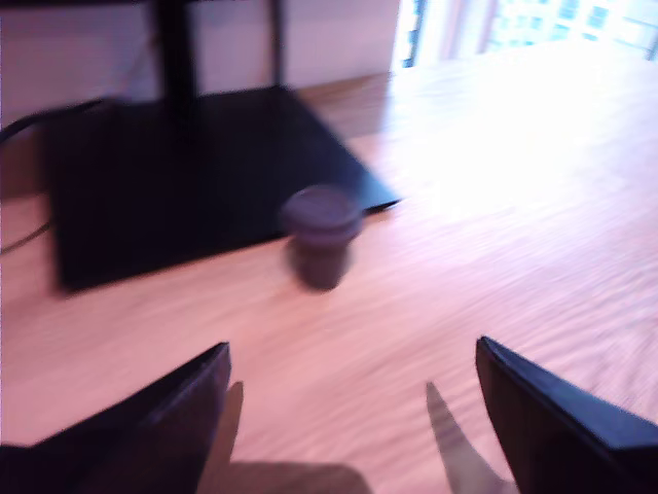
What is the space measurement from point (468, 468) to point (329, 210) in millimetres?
113

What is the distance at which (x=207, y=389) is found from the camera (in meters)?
0.11

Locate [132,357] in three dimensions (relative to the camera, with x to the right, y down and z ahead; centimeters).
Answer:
(-7.7, 4.4, 18.6)

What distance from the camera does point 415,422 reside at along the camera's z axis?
6.72 inches

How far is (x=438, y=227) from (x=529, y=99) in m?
0.23

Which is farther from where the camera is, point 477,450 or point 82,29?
point 82,29

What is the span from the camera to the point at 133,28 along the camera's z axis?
1.055ft

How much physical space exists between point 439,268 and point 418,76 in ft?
0.93

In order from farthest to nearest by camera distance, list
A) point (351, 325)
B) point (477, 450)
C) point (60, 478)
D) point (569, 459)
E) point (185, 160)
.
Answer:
point (185, 160) > point (351, 325) > point (477, 450) > point (569, 459) > point (60, 478)

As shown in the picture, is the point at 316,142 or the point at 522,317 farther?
the point at 316,142

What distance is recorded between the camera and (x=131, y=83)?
342mm

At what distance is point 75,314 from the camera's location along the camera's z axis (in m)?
0.20

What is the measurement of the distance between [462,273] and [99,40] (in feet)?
0.92

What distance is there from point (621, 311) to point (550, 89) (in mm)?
298

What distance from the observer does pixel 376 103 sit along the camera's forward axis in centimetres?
39.8

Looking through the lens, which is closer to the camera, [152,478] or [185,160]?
[152,478]

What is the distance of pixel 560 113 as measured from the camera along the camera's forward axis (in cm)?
40.0

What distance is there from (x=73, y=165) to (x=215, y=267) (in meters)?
0.13

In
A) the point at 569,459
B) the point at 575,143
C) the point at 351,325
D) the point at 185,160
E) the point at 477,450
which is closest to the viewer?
the point at 569,459

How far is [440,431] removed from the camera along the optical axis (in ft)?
0.55

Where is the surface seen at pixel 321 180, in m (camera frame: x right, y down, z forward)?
(-0.004, -0.040, 0.284)

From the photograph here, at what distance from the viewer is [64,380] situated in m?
0.18

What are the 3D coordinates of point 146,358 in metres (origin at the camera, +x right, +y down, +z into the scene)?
(-0.072, 0.044, 0.186)
